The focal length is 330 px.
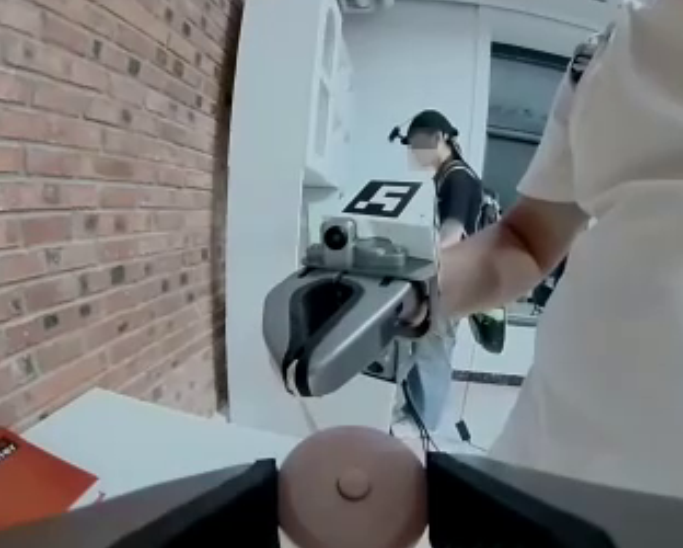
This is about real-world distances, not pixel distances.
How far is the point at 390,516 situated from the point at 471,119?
2.435m

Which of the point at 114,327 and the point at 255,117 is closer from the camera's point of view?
the point at 114,327

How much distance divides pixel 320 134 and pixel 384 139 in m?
1.113

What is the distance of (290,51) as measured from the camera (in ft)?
3.035

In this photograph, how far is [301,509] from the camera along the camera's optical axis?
0.087 meters

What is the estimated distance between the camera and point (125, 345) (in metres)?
0.713

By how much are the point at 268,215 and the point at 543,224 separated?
0.811 m

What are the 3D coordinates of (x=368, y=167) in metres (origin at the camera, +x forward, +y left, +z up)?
(2.174, -0.182, 0.716)

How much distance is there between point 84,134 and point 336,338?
27.40 inches

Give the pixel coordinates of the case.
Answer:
(353, 498)

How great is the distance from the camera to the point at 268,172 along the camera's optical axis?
0.995 m

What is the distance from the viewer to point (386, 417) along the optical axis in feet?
3.539

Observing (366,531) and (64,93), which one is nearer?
(366,531)

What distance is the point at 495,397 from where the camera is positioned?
82.41 inches

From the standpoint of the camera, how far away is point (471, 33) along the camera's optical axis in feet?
6.421

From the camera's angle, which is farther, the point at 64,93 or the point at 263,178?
the point at 263,178

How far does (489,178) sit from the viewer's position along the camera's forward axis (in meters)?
2.263

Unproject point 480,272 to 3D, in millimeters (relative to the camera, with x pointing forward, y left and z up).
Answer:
(377, -166, 2)
